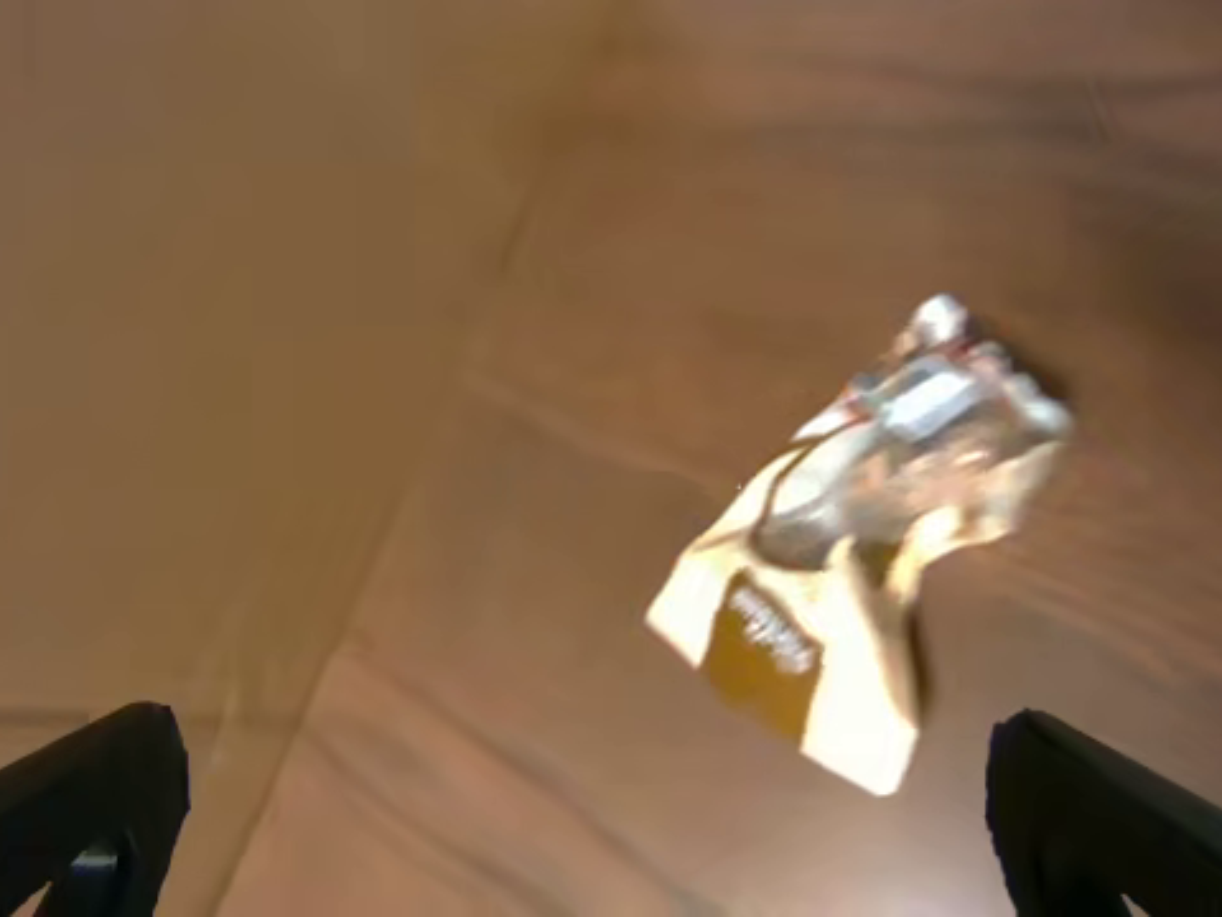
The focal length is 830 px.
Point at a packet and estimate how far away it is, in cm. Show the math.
Position in the image: (902, 480)
Opposite edges: (749, 715), (1044, 395)
Apparent size = √((1044 - 749)² + (715 - 395)²) = 435 px
Real size ≈ 20.4 cm
Depth = focal length · real size / apparent size = 830 · 20.4 / 435 = 38.9 cm
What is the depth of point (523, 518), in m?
0.531
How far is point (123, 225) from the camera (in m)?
0.385
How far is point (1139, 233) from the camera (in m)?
0.398
